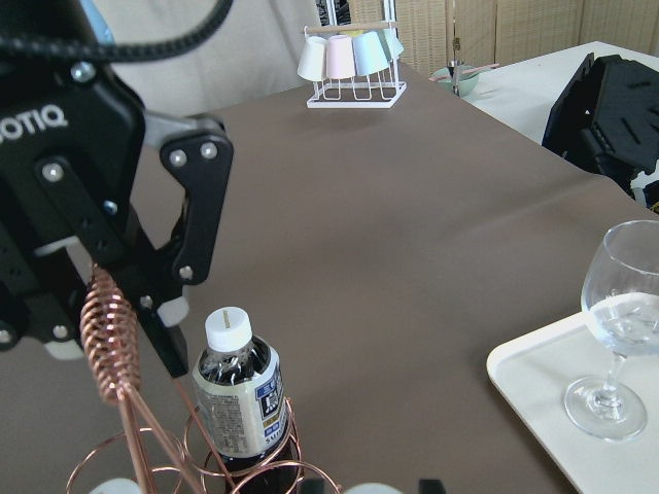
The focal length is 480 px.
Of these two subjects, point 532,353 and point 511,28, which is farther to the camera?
point 511,28

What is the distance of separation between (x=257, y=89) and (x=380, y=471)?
1741mm

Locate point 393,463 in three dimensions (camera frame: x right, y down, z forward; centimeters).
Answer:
(5.9, 20.4, 44.4)

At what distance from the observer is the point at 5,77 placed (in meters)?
0.132

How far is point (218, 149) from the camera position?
15.7 centimetres

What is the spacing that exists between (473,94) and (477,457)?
1.151m

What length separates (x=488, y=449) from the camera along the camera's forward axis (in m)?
0.440

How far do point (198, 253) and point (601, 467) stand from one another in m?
0.412

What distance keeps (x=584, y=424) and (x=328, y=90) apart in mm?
1050

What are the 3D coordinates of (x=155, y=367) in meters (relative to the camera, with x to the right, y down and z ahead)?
(-0.217, 0.152, 0.590)

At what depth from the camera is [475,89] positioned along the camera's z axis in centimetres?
139.5

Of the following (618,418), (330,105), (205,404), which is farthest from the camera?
(330,105)

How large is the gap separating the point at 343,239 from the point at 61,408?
43.4 centimetres

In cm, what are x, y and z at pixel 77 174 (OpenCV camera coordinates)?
(-7.8, -2.2, 14.6)

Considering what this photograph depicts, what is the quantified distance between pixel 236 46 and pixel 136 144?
184.1 cm

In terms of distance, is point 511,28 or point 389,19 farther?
point 511,28

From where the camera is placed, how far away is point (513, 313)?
22.17 inches

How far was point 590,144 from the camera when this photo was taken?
79.7 cm

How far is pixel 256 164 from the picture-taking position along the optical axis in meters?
1.005

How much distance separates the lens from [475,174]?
0.826 metres

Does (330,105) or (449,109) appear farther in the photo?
(330,105)

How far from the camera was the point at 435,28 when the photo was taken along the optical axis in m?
1.819

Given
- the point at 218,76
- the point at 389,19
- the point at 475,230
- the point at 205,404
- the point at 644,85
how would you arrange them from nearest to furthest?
the point at 205,404
the point at 475,230
the point at 644,85
the point at 389,19
the point at 218,76
